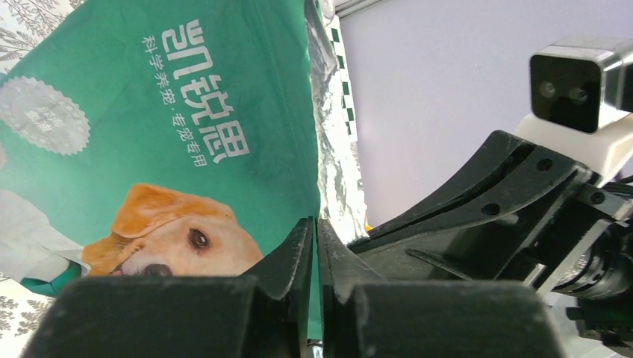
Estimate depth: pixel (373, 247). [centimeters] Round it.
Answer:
16 cm
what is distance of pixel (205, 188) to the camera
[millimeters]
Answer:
173 mm
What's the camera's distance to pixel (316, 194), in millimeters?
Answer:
147 mm
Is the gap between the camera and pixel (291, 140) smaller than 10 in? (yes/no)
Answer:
yes
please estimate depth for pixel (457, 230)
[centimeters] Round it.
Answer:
17 cm
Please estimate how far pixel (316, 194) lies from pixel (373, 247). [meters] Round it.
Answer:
0.04 m
